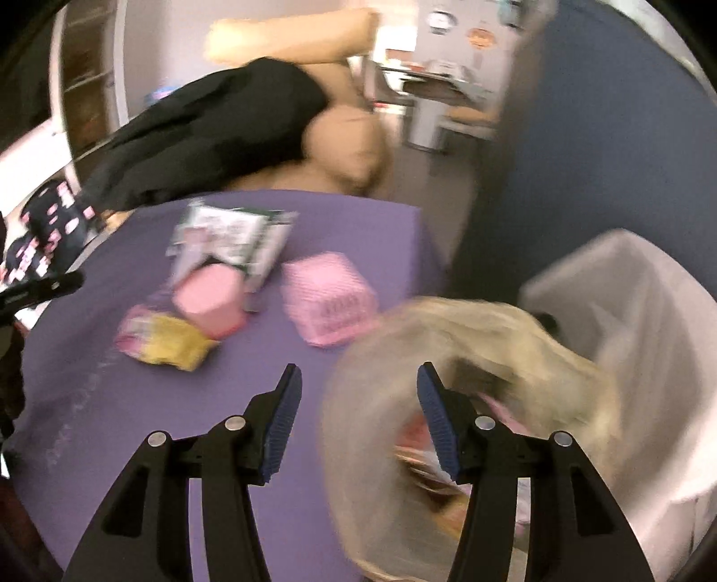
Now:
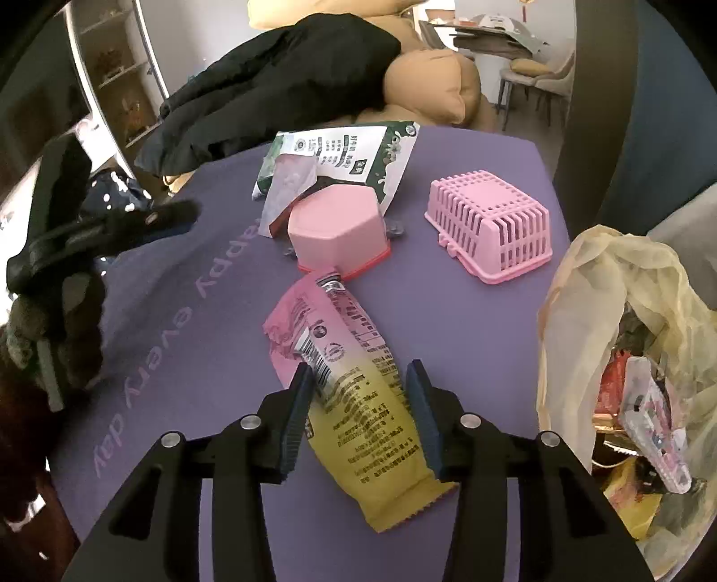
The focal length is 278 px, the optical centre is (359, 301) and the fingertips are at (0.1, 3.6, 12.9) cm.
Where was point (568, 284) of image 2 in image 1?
[374, 349]
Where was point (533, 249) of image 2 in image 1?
[353, 320]
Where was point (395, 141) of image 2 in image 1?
[269, 230]
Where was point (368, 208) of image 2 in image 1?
[228, 291]
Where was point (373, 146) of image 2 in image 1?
[251, 233]
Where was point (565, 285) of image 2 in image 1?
[367, 351]
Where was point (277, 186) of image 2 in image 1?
[183, 253]
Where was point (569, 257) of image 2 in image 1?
[377, 329]
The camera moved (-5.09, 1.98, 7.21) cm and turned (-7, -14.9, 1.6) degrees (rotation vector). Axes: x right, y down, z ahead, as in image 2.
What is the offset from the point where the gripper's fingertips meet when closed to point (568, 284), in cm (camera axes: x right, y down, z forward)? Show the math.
In image 1: (374, 349)
Lens distortion: too large to triangulate
Depth by eye ≈ 11.2 cm
Right of the camera ≈ 10.7 cm
Down from the camera ≈ -0.9 cm
From the fingertips = (right, down, depth) − fingertips = (10.7, -0.9, 11.2) − (0.1, 3.6, 12.9) = (10.6, -4.5, -1.7) cm
Between the fingers? no
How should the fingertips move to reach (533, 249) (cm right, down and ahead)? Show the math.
In image 1: (353, 320)
Lens distortion: too large to triangulate
Depth by eye ≈ 13.6 cm
Right of the camera ≈ 10.1 cm
Down from the camera ≈ -3.0 cm
From the fingertips = (right, down, depth) − fingertips = (10.1, -3.0, 13.6) − (0.1, 3.6, 12.9) = (10.0, -6.6, 0.7) cm
Between the fingers? no
